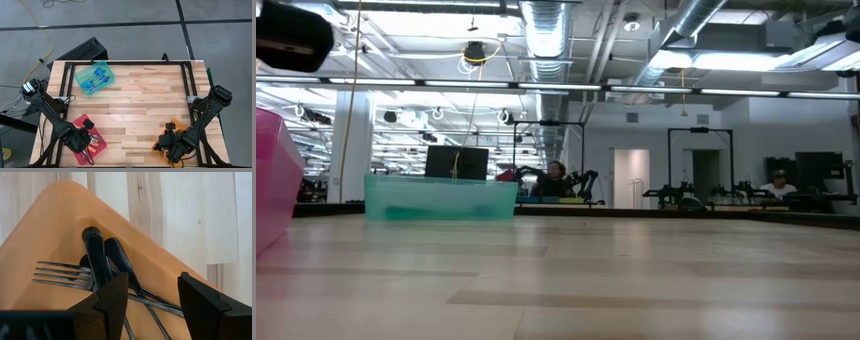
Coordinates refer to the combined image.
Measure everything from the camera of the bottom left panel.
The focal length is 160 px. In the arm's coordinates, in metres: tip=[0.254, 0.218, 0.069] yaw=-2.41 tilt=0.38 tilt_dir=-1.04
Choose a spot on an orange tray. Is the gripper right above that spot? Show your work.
Orange tray: at (52, 221)
Where the gripper would land: (141, 269)
Gap right in the picture ≈ -0.098 m
Gap up in the picture ≈ 0.053 m
Picture right, in the arm's axes = (cos(yaw), sin(yaw)) = (cos(-2.41), sin(-2.41)) = (-0.744, -0.668)
Picture up, in the arm's axes = (-sin(yaw), cos(yaw)) = (0.668, -0.744)
Move = gap right × picture right + gap up × picture up = -0.098 × (-0.744, -0.668) + 0.053 × (0.668, -0.744) = (0.108, 0.026) m
New position = tip + move = (0.254, 0.218) + (0.108, 0.026) = (0.362, 0.244) m
Length of the move = √(0.108² + 0.026²) = 0.111 m
Lined up (within 0.02 m)? 0.111 ≥ 0.02, so no
